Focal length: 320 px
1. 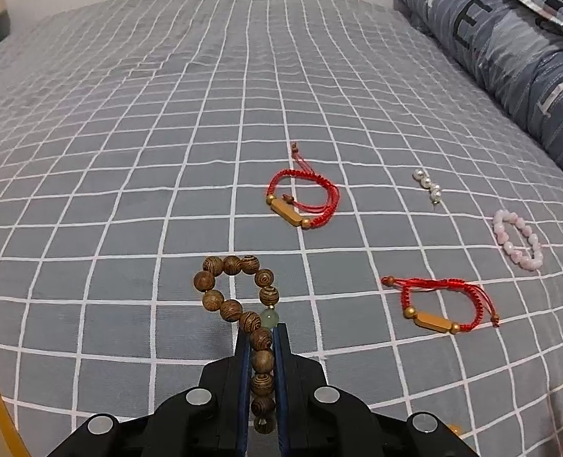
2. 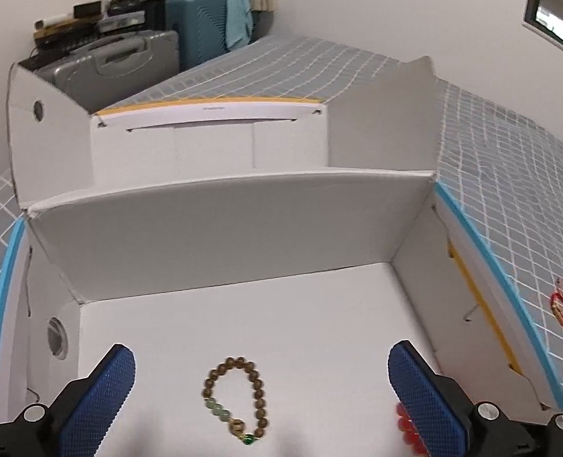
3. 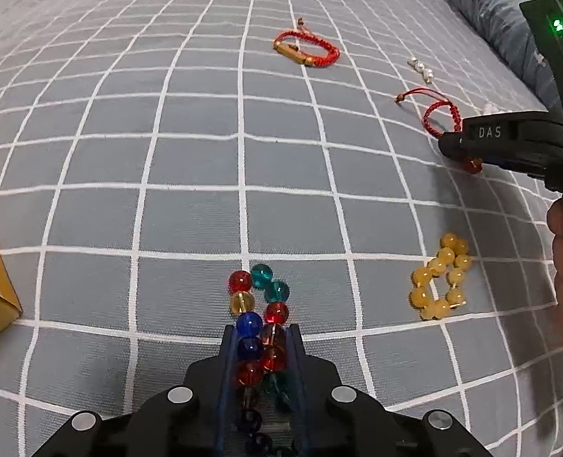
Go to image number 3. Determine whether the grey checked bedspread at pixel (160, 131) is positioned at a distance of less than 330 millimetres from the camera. yep
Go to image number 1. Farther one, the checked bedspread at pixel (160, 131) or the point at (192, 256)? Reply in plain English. Ranking the checked bedspread at pixel (160, 131) and the point at (192, 256) by depth, the farther comes out as the checked bedspread at pixel (160, 131).
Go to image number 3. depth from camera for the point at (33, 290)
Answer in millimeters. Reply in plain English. The depth at the point at (33, 290) is 109 millimetres.
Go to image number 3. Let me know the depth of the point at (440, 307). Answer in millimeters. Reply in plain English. The point at (440, 307) is at a depth of 142 millimetres.
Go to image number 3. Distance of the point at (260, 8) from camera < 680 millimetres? yep
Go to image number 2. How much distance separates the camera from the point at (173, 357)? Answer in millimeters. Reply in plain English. Along the camera's viewing axis, the point at (173, 357) is 228 millimetres out.
